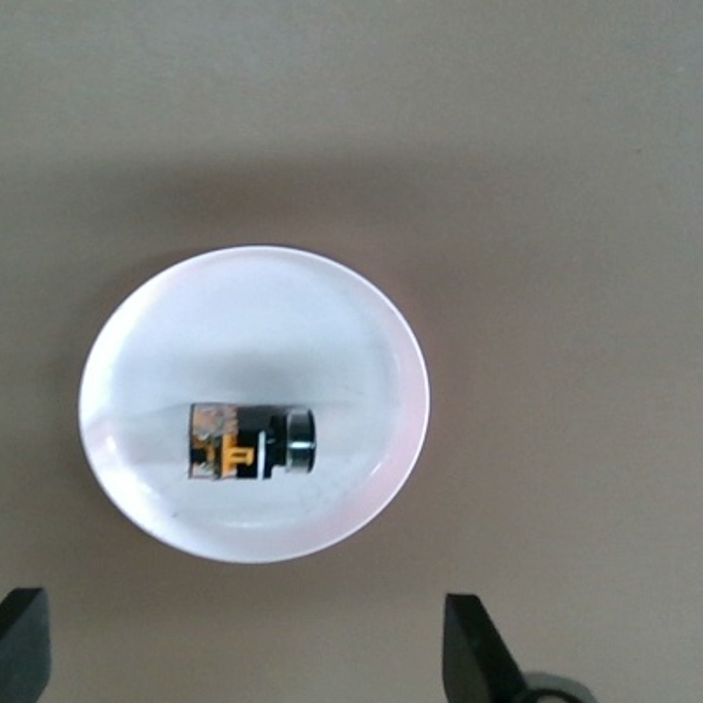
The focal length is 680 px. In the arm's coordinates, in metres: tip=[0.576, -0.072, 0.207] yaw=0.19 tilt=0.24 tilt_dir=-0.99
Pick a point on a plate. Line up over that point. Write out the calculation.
Plate: pixel (247, 326)
Where the gripper would land: (235, 345)
Gap right in the picture ~ 0.007 m
Gap up in the picture ~ 0.011 m
Picture right, in the arm's axes = (cos(yaw), sin(yaw)) = (cos(0.19), sin(0.19)) = (0.982, 0.189)
Picture up, in the arm's axes = (-sin(yaw), cos(yaw)) = (-0.189, 0.982)
Move = gap right * picture right + gap up * picture up = 0.007 * (0.982, 0.189) + 0.011 * (-0.189, 0.982) = (0.005, 0.012) m
New position = tip + move = (0.576, -0.072) + (0.005, 0.012) = (0.581, -0.060) m
Distance to move = sqrt(0.005**2 + 0.012**2) = 0.013 m
Lined up before moving (within 0.02 m)? 0.013 < 0.02, so yes
